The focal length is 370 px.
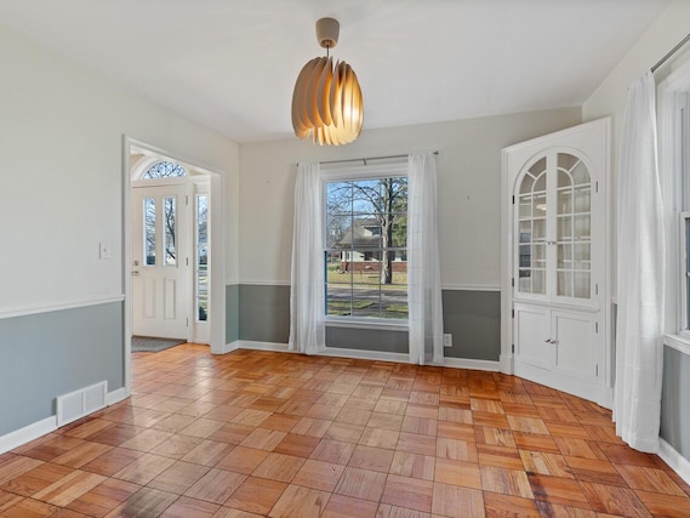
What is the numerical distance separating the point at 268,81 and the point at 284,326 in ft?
8.83

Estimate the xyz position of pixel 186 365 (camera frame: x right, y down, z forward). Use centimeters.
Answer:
(-166, 111, 381)

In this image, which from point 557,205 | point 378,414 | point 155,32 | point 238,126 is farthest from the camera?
point 238,126

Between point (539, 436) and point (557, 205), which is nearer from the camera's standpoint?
point (539, 436)

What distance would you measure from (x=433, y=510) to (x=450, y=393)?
1477 mm

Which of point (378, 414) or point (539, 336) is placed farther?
point (539, 336)

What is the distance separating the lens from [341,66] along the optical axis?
1.99m

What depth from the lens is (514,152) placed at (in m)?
3.53

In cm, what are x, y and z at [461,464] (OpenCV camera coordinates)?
(65, 115, 206)

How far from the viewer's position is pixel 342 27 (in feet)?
7.16

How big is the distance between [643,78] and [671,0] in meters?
0.37

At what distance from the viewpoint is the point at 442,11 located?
2.06m

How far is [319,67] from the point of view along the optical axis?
2000mm

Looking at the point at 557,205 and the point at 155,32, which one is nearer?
the point at 155,32

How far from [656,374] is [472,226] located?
1974 millimetres

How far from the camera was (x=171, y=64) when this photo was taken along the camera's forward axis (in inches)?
103

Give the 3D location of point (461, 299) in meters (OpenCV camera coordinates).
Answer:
(1.19, 0.41, 3.78)

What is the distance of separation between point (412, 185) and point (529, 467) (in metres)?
2.62

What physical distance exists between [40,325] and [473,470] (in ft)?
9.17

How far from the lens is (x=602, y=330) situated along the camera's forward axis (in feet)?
9.57

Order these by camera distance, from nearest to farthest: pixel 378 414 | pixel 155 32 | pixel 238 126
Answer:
pixel 155 32 < pixel 378 414 < pixel 238 126

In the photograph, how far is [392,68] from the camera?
2.71m

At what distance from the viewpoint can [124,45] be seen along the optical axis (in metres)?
2.37
